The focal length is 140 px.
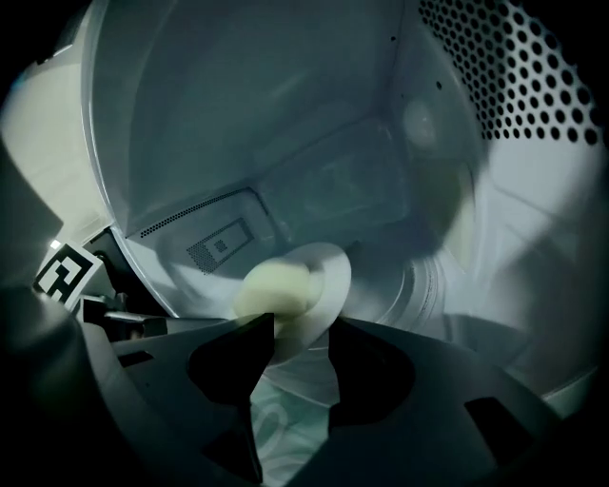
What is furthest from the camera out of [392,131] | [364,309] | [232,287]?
[232,287]

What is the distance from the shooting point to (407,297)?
0.11 meters

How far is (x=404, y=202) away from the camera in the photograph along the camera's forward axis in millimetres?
204

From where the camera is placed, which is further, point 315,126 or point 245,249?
point 245,249

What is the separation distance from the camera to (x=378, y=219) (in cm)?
23.9

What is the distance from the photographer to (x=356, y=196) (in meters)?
0.24

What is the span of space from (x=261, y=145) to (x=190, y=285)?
228mm

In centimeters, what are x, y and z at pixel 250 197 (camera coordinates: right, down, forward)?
(-11.0, -9.8, 29.5)

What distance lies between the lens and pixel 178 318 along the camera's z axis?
0.14 meters

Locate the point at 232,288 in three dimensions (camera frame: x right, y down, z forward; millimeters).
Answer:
(-119, 80, 228)

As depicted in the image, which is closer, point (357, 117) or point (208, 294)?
point (357, 117)

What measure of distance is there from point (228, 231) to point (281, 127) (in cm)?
20.3

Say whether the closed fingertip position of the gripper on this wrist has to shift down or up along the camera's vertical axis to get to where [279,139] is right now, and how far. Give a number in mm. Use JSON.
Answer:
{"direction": "up", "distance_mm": 198}

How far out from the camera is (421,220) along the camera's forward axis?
0.542ft

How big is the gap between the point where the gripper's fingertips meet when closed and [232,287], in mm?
169

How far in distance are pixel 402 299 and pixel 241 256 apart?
26.6 cm

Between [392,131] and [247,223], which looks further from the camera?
[247,223]

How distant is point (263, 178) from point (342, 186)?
0.531 ft

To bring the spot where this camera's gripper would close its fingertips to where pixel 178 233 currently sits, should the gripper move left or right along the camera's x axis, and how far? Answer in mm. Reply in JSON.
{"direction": "left", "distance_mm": 173}

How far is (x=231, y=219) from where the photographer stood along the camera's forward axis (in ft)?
0.89

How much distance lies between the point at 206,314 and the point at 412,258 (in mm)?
281

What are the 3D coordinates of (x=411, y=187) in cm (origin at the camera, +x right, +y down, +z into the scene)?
(16.2, -8.0, 17.3)

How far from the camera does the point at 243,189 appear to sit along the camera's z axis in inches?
10.88

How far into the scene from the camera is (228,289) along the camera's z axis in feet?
0.74

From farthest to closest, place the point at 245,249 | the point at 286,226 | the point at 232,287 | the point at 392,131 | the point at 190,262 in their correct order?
1. the point at 286,226
2. the point at 245,249
3. the point at 232,287
4. the point at 190,262
5. the point at 392,131

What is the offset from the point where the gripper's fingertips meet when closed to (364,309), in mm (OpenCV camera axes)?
(65, 8, 12)

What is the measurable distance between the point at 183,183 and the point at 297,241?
249 millimetres
